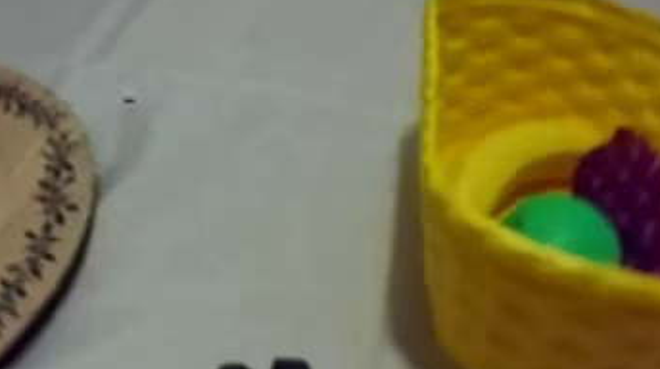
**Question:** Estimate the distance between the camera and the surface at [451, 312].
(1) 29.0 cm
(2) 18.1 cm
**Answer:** (1) 29.0 cm

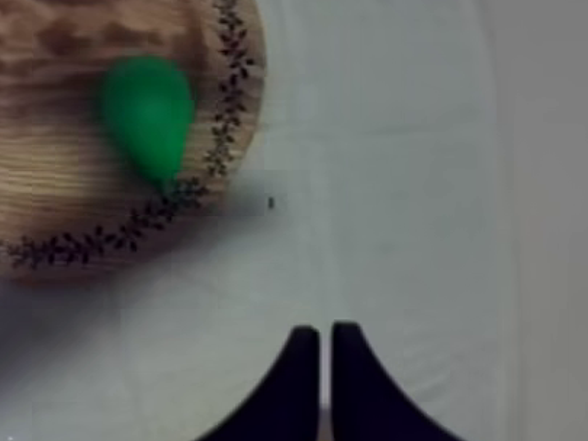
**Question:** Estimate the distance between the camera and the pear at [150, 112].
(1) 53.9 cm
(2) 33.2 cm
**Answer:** (2) 33.2 cm

